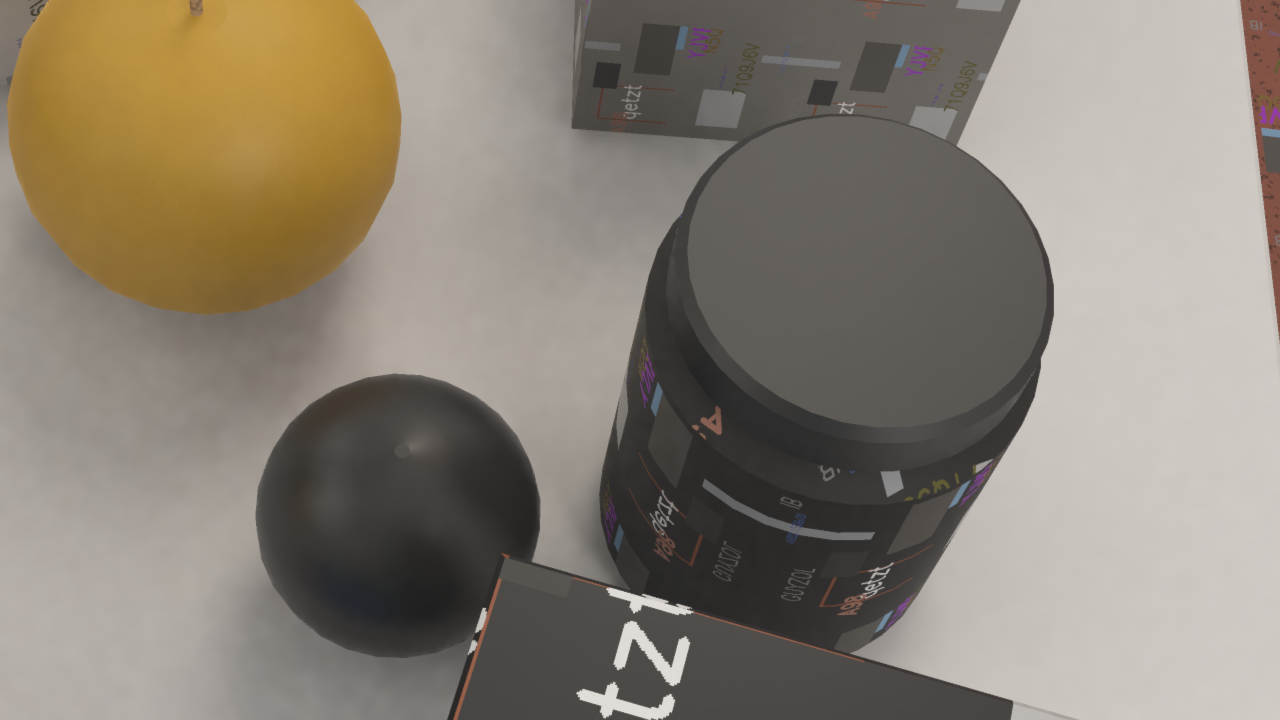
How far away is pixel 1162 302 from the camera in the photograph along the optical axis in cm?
49.6

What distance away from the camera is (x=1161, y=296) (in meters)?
0.497

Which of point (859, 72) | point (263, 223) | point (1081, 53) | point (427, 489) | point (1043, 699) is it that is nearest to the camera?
point (427, 489)

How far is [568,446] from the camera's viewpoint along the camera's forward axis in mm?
458

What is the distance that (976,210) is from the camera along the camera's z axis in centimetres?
37.2

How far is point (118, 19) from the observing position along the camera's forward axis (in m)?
0.409

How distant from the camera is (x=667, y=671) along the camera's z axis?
26.2cm

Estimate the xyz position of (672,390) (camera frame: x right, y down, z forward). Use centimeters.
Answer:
(0.6, 0.5, 36.9)

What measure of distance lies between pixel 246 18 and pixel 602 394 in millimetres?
117

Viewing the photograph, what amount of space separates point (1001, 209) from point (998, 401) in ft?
0.129

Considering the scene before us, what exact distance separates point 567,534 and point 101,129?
0.130 metres

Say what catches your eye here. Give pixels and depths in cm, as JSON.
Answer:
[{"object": "jar", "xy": [823, 377], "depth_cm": 35.1}]

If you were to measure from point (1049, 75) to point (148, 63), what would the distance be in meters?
0.236

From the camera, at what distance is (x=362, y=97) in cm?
42.2

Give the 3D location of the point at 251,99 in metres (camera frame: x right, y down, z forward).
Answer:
(-0.077, -0.051, 0.406)

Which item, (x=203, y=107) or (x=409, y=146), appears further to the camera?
(x=409, y=146)

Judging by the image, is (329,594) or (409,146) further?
(409,146)

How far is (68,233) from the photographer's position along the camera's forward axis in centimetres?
42.0
